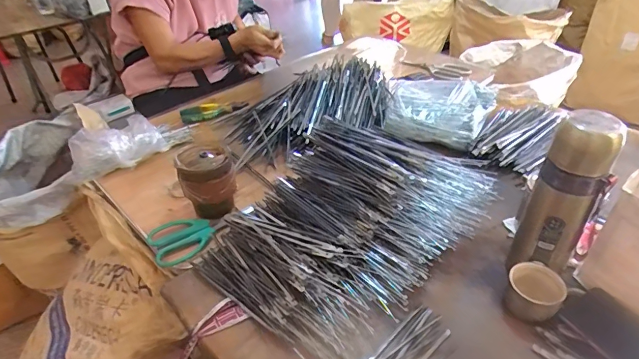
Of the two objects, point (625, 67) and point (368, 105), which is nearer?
point (368, 105)

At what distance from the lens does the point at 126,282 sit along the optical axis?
720 mm

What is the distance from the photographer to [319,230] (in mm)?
544

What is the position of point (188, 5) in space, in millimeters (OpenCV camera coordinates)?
(-369, -491, 1138)

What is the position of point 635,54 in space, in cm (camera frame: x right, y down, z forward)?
(149.1, -59.2, 190.9)

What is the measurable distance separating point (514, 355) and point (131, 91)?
101.0 centimetres

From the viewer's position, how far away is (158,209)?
27.65 inches

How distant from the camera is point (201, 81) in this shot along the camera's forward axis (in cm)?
113.6

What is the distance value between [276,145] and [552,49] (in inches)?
40.06

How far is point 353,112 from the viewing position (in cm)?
82.9

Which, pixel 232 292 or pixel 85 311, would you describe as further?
pixel 85 311

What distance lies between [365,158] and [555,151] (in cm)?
22.9

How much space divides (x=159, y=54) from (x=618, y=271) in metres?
1.095

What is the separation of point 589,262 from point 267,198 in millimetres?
446

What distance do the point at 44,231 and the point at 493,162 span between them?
0.939 meters

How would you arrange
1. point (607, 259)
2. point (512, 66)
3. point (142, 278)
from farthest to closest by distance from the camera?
1. point (512, 66)
2. point (142, 278)
3. point (607, 259)

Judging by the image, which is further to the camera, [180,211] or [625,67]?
[625,67]

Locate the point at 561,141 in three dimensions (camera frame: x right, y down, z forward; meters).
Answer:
(0.261, -0.041, 0.436)

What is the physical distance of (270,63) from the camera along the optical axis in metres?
1.106

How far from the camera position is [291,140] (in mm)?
810

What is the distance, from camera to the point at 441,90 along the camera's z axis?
2.826 feet

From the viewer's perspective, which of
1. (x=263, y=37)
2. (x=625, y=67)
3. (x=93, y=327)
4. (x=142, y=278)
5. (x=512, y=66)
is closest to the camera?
(x=142, y=278)

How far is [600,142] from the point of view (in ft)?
1.356
